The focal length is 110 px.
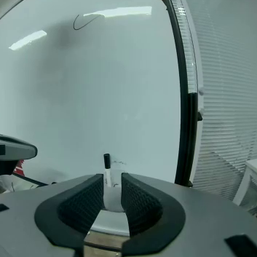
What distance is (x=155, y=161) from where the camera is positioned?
0.949 ft

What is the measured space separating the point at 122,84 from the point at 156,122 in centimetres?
12.6

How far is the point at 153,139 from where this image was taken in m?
0.28

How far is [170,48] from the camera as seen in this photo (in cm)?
22.6

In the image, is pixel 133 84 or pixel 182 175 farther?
pixel 182 175

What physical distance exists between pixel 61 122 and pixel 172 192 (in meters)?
0.32

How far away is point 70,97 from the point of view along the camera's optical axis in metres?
0.27

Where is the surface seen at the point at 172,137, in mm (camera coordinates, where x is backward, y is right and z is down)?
(-273, 112, 23)

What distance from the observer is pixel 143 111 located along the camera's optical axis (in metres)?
0.27

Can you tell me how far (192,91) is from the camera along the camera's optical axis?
24.4cm

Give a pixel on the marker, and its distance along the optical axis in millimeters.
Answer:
(107,163), 292 millimeters

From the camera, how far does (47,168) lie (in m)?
0.33

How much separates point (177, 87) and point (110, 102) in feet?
0.55

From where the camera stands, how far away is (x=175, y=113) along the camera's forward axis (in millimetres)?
260

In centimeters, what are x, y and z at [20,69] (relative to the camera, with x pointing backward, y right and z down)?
(-25.4, -38.7, -20.8)

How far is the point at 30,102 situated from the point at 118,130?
1.027 feet

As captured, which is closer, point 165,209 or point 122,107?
point 165,209
